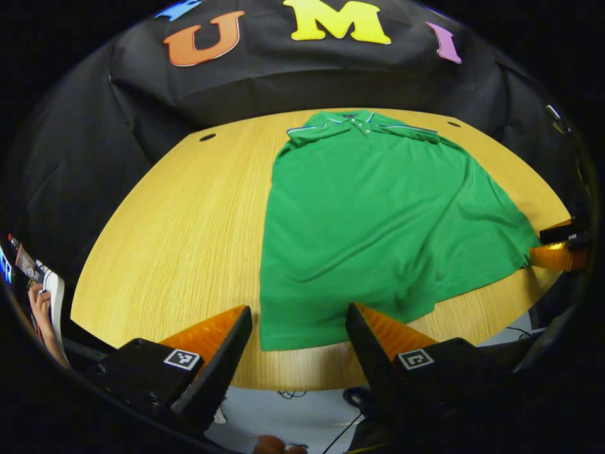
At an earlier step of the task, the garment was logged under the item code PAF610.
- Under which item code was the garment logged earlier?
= The garment was logged under the item code PAF610.
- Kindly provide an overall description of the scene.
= A green collared shirt is spread out on a light wood-grain table, with black and orange gripper fingers visible at the edges of the view. Behind the table hangs a dark cloth bearing large colourful letters.
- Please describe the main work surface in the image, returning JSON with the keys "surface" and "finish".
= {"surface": "table", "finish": "light wood grain"}
- Judging from the image, how far is the wooden table near (184, 221) from the green polo shirt near (379, 208), in millimetres? Number only.
= 243
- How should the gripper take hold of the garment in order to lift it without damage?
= The fabric should be pinched gently at its edges and lifted slowly so that it does not stretch or snag.
